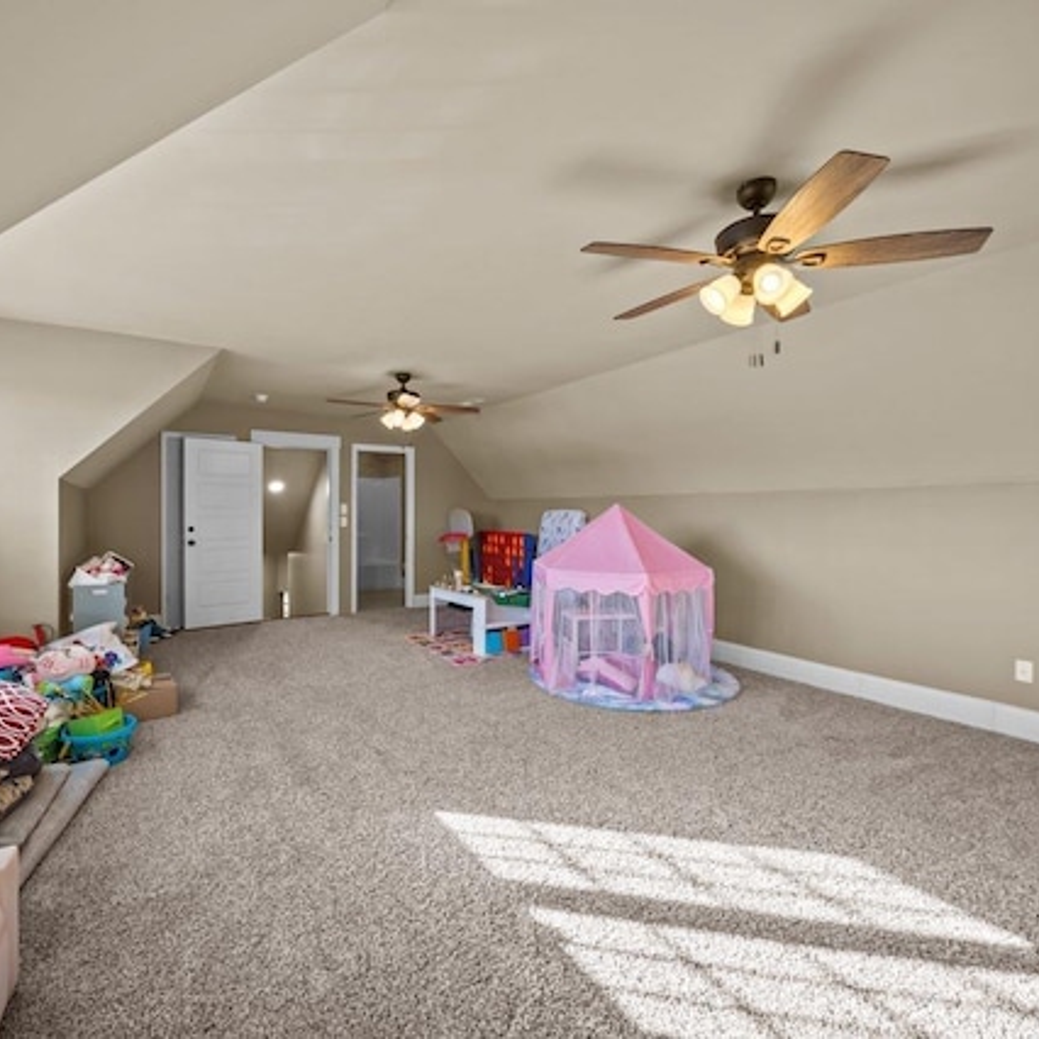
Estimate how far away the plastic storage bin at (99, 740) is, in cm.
295.9
